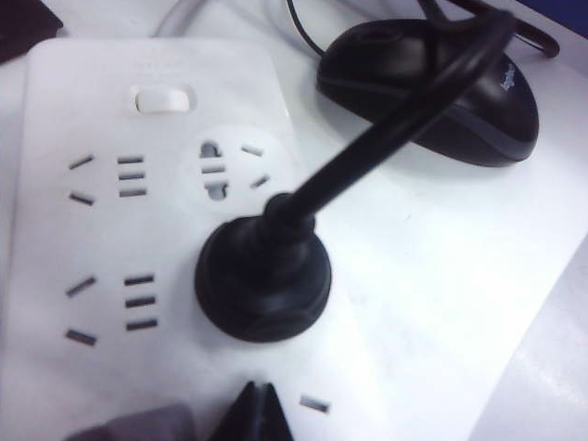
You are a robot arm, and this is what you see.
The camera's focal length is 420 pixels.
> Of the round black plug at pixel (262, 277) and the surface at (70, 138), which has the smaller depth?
The round black plug at pixel (262, 277)
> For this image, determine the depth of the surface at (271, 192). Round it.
Approximately 13 centimetres
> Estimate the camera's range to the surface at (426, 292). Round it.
Approximately 15 centimetres
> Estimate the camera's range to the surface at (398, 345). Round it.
Approximately 14 centimetres
